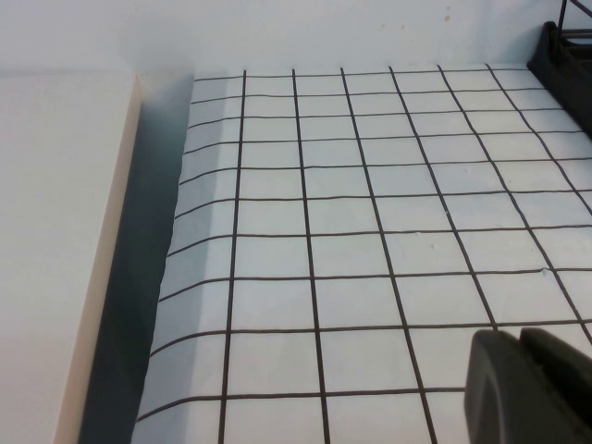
Need depth of point [71, 292] from the camera. (Unit: metres) Answer: I'd say 0.351 m.
Need depth of point [273, 302] from the camera. (Unit: metres) Answer: I'd say 0.363 m.
Need depth of point [317, 394] from the camera. (Unit: metres) Answer: I'd say 0.314 m.
Need depth of point [196, 311] from the camera. (Unit: metres) Answer: I'd say 0.357 m.
Need depth of point [243, 309] from the camera. (Unit: metres) Answer: I'd say 0.358 m.
Need depth of point [343, 30] from the camera. (Unit: metres) Answer: I'd say 0.587 m.
quick q: point [339, 215] under 1 m from the cam? Answer: Yes.
